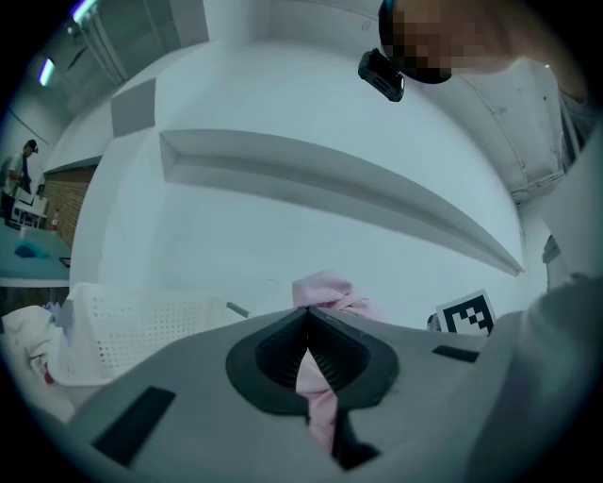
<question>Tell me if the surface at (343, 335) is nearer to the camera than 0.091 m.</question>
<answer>yes</answer>
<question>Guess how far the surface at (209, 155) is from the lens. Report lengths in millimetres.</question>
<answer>497 mm</answer>
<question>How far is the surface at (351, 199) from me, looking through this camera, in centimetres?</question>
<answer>56.2 cm</answer>
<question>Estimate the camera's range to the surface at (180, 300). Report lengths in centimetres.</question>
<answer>27.6 cm</answer>
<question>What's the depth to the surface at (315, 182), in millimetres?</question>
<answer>549 mm</answer>
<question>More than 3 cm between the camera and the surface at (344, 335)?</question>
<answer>yes</answer>
